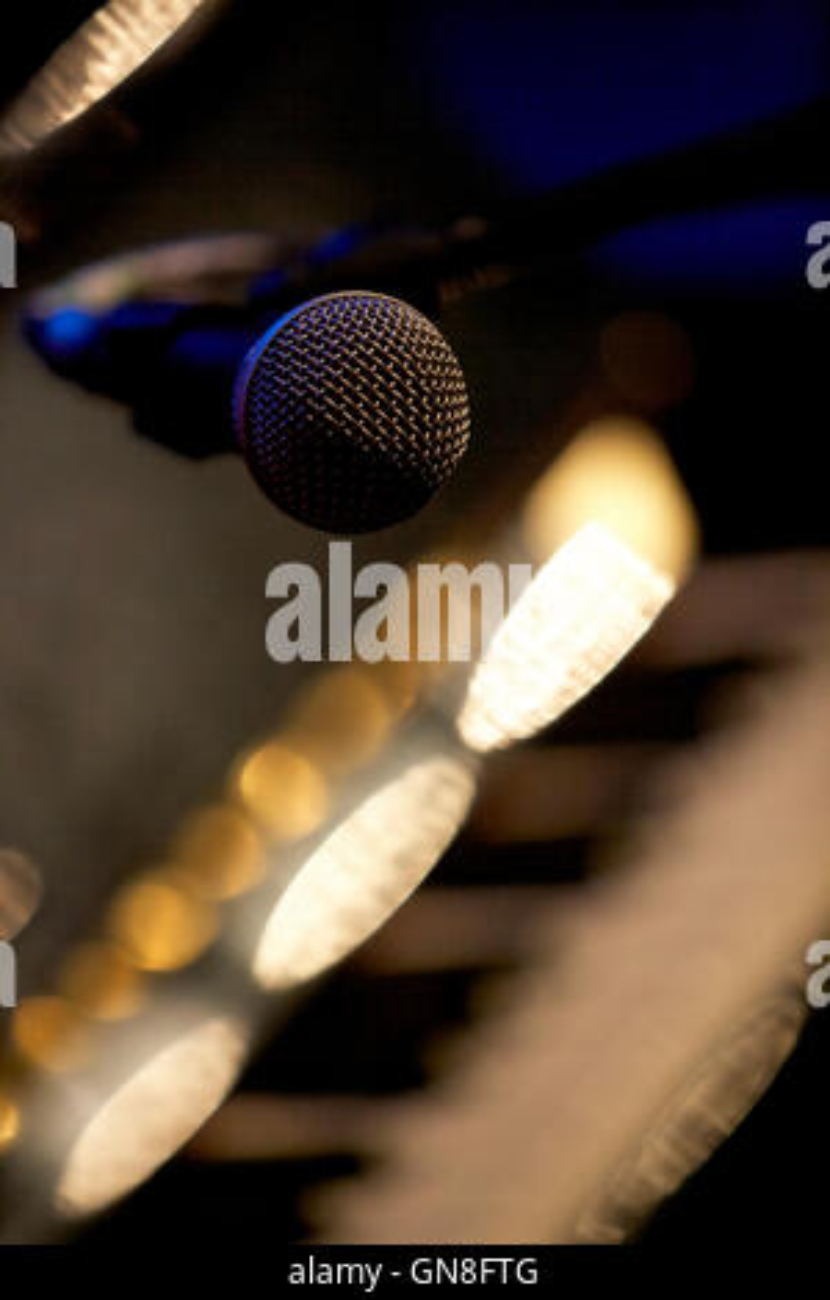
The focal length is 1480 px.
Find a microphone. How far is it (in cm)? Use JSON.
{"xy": [286, 396], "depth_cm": 30.7}
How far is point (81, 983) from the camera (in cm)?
45.7
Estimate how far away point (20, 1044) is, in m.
0.457
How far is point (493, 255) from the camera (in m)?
0.329
